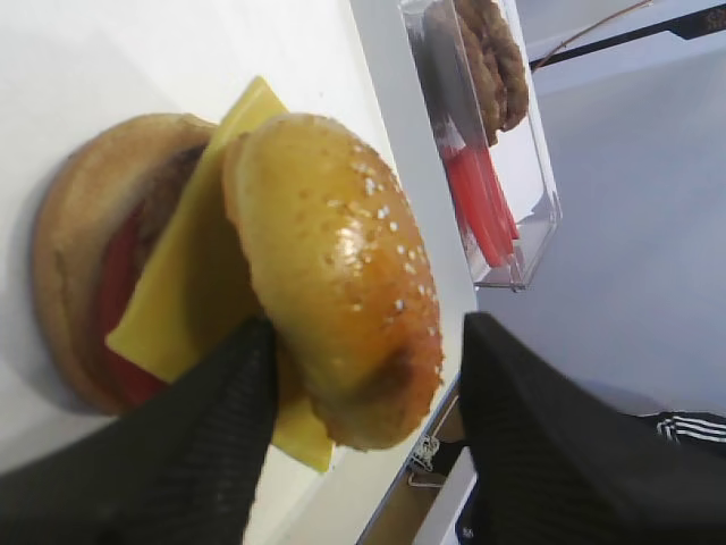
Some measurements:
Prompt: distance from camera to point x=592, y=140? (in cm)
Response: 144.9 cm or so.

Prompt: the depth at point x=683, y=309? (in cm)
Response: Somewhere near 149.8 cm.

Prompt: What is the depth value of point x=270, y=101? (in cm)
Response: Approximately 16.8 cm.

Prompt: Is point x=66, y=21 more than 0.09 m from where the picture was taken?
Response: yes

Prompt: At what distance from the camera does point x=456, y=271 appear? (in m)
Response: Point x=456, y=271 sits about 0.326 m away.

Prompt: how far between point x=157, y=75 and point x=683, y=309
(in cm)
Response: About 162.0 cm.

